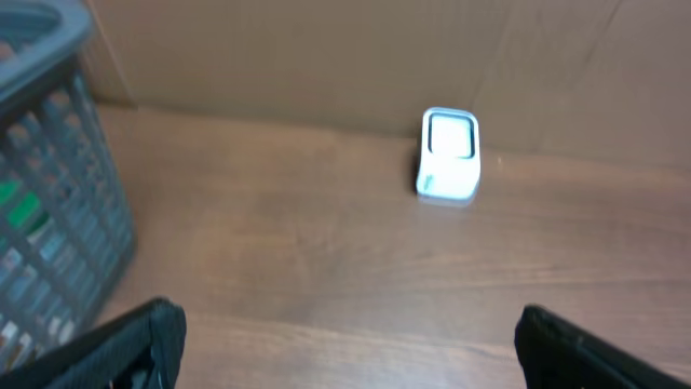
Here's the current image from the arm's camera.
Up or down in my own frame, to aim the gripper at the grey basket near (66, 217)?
down

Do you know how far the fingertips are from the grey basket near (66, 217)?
12.5 in

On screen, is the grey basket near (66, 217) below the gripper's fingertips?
no

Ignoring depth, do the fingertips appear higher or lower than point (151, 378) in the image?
higher

